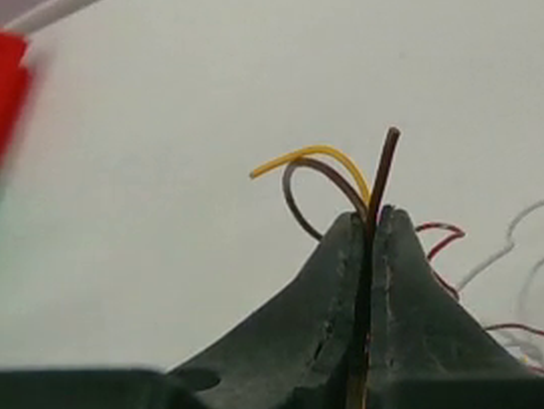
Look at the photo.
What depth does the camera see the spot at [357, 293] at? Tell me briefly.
Somewhere near 4.1 inches.

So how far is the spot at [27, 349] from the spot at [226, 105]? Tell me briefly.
8.0 inches

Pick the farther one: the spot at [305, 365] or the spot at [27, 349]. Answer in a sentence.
The spot at [27, 349] is farther.

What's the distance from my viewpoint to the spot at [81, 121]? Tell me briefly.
25.5 inches.

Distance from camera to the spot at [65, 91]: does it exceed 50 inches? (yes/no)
No

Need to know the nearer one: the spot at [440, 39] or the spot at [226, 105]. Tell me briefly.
The spot at [440, 39], by the look of it.

